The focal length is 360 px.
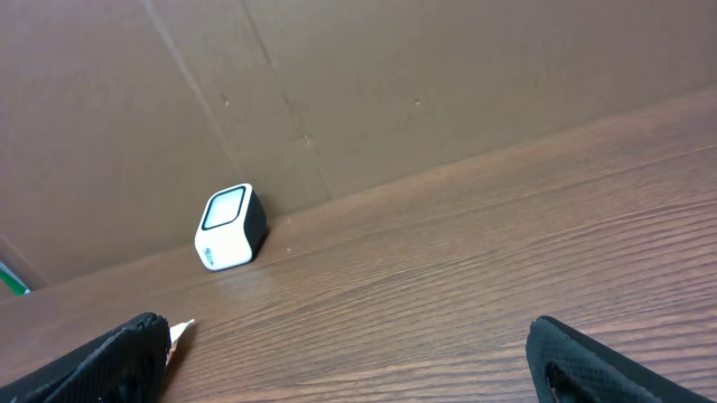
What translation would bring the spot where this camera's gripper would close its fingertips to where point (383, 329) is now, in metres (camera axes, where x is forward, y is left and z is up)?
(0.251, -0.027, -0.089)

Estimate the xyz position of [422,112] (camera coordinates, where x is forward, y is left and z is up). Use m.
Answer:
(0.579, -0.108, 0.140)

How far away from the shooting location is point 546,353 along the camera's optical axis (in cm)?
8.5

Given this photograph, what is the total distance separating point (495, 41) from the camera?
20.40 inches

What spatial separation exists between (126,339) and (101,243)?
2.901 feet

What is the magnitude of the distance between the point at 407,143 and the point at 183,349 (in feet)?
1.434

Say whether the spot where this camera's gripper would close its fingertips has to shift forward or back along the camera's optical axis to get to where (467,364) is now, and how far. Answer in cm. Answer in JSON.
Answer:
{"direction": "forward", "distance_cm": 18.7}

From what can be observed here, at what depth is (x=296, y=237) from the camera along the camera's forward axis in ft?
1.909

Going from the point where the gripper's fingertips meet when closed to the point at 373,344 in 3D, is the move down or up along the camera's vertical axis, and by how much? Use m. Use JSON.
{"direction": "down", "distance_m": 0.098}

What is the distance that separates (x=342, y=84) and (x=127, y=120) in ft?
1.291

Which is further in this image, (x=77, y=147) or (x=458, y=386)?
(x=77, y=147)

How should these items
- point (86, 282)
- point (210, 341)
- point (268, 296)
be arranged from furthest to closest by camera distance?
point (86, 282) > point (268, 296) > point (210, 341)

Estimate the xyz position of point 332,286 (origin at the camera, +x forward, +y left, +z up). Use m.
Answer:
(0.435, 0.028, -0.103)

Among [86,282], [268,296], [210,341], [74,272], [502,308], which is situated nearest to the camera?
[502,308]

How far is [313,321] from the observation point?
39.2 cm

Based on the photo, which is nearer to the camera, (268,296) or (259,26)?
(268,296)

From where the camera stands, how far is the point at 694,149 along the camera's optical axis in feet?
1.345

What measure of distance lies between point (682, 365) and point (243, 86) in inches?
23.75

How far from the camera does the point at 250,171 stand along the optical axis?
0.664 m

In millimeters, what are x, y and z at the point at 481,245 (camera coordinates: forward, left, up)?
(400, -139, -50)

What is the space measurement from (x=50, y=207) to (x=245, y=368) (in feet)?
2.248

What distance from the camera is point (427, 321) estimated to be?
0.335 metres

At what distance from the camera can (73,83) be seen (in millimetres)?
618

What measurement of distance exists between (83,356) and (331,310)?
341mm

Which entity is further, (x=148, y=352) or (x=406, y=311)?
(x=406, y=311)

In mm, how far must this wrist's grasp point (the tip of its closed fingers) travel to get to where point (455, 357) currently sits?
232

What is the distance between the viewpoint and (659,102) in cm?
53.1
